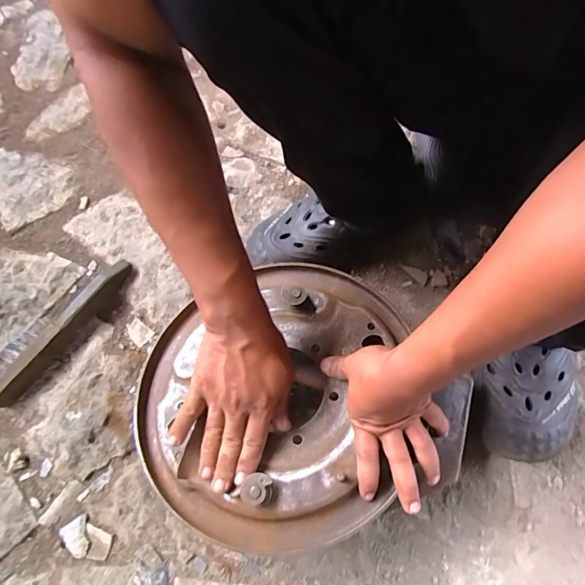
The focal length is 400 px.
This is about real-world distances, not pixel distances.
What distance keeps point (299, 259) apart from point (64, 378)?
343 millimetres

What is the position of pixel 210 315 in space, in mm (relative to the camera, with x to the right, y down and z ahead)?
(-69, 22, 356)

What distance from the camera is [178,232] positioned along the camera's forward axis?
1.075ft

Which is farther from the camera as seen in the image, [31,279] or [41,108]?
[41,108]

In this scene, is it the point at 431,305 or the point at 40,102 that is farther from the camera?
the point at 40,102

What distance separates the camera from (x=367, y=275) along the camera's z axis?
1.915 ft

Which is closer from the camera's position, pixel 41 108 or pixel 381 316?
pixel 381 316

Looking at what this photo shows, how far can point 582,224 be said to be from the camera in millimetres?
183

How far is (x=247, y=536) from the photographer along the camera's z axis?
1.211 ft

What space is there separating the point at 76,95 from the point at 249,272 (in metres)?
0.626

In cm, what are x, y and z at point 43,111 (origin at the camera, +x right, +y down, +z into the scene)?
(-42.3, -30.5, 76.8)

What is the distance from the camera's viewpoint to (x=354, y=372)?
0.356m

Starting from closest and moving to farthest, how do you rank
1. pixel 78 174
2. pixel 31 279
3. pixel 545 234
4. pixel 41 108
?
pixel 545 234 < pixel 31 279 < pixel 78 174 < pixel 41 108

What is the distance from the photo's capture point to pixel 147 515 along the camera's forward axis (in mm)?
468

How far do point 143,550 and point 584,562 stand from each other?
497 millimetres

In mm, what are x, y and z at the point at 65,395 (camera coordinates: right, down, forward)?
(-285, 133, 530)

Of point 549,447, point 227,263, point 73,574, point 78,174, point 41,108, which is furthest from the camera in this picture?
point 41,108

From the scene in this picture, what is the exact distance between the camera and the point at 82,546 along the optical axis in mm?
462

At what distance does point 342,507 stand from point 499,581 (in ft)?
0.718

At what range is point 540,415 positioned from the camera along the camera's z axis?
410 mm

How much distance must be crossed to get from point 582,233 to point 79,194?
69.8 centimetres

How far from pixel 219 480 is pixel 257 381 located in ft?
0.340

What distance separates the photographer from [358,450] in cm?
36.5
